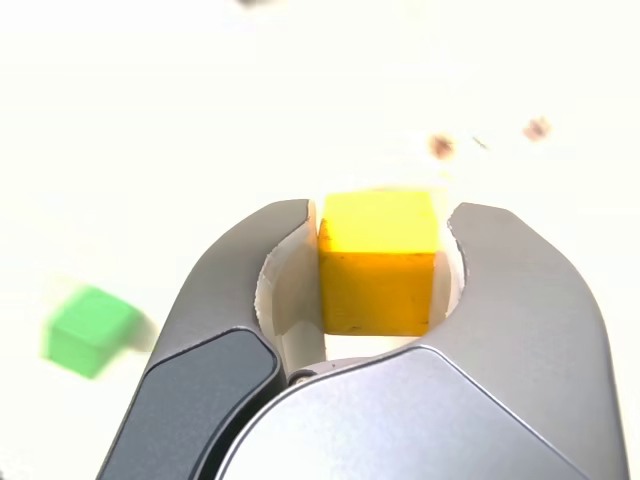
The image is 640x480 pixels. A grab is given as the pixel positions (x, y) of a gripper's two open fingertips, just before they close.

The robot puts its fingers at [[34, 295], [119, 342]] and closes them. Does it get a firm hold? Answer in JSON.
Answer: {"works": false, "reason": "finger_hits_object"}

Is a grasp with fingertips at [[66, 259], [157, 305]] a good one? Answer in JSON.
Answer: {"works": false, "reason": "misses"}

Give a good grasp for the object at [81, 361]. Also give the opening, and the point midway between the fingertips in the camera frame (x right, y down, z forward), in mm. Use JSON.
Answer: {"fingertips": [[61, 303], [145, 345]], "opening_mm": 66, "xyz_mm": [-151, 60, 275]}

